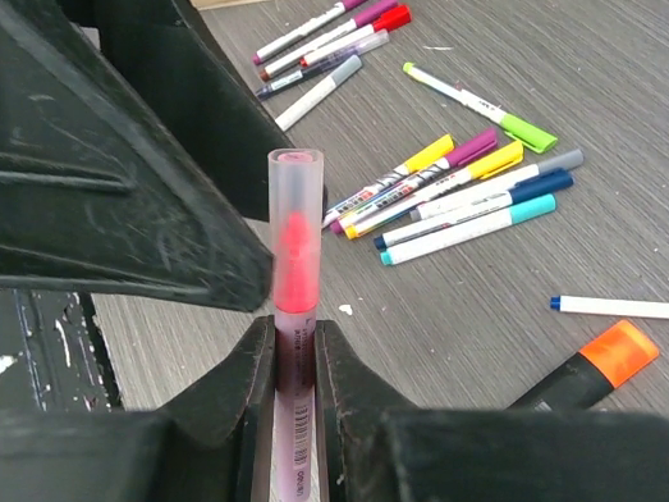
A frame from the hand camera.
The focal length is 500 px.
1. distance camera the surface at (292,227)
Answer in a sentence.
It's about 11.8 cm away.
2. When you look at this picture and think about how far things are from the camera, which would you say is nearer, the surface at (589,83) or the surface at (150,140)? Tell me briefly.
The surface at (150,140), it seems.
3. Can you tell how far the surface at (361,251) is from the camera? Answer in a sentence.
The camera is 38.2 cm from the surface at (361,251).
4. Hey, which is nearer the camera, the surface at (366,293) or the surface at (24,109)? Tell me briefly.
the surface at (24,109)
